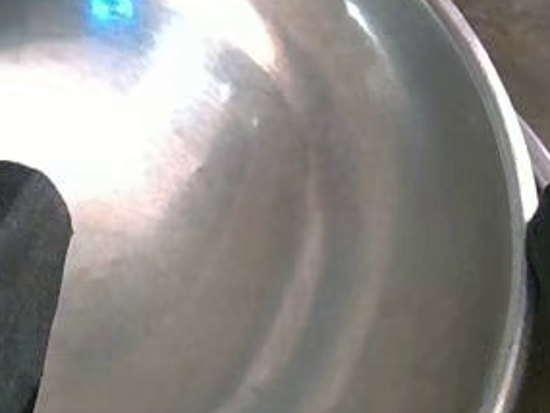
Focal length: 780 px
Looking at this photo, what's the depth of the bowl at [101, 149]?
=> 17.0 cm
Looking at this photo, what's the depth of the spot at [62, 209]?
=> 9.8 cm
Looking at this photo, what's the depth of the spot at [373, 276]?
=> 14.3 cm
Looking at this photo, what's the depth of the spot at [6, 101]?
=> 16.8 cm
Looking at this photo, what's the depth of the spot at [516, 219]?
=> 11.5 cm
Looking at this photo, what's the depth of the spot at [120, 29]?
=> 17.3 cm
